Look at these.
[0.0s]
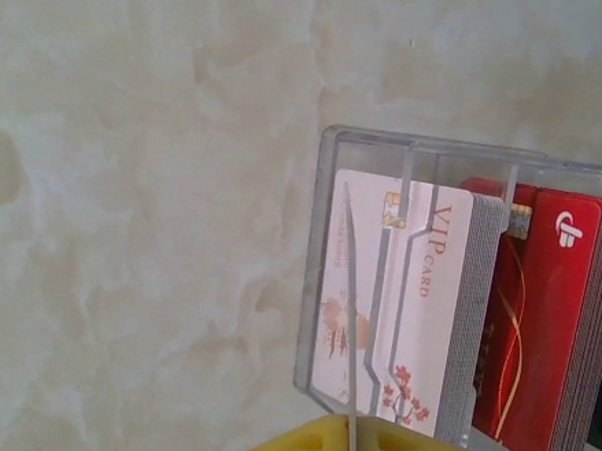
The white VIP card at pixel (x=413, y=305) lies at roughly 6.9 inches from the camera.
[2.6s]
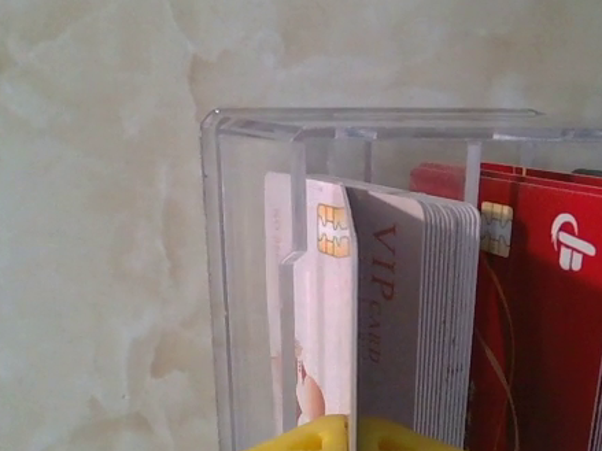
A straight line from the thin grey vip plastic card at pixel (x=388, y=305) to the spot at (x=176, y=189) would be 2.7 inches long.
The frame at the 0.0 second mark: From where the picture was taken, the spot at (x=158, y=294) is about 8.0 inches away.
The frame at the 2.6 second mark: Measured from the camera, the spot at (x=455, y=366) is 4.1 inches away.
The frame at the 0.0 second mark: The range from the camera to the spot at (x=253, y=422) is 8.6 inches.
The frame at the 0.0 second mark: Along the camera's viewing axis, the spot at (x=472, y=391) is 6.8 inches out.
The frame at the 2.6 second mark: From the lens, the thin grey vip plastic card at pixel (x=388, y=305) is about 4.1 inches away.
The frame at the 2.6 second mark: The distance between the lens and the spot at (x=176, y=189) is 5.7 inches.
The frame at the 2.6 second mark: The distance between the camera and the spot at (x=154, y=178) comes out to 5.6 inches.
